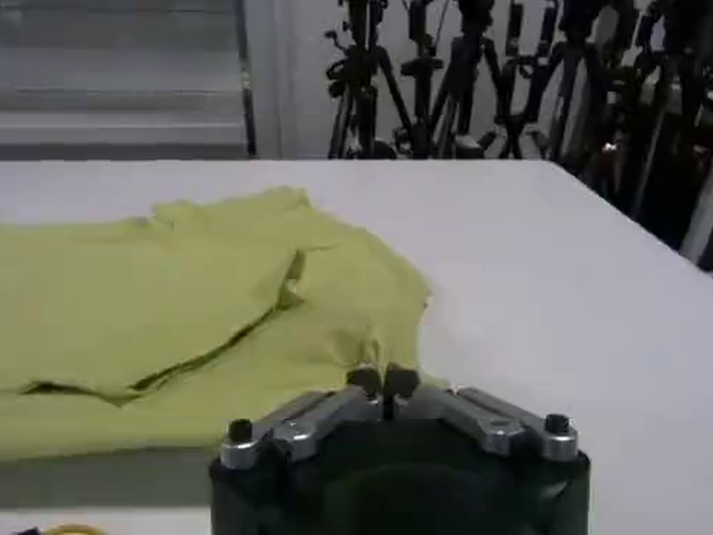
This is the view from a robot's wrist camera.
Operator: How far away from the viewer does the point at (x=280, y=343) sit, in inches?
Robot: 11.3 inches or so.
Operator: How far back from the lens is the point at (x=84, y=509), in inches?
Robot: Approximately 8.2 inches.
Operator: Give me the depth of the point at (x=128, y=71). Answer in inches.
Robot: The point at (x=128, y=71) sits about 53.1 inches away.
